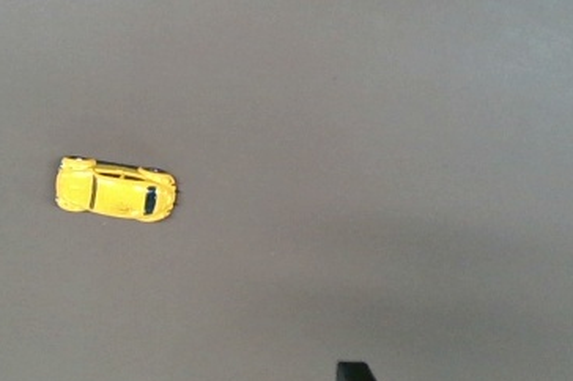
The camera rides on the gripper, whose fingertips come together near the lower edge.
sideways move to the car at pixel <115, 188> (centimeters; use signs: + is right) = -6.0
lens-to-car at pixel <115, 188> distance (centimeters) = 52.0
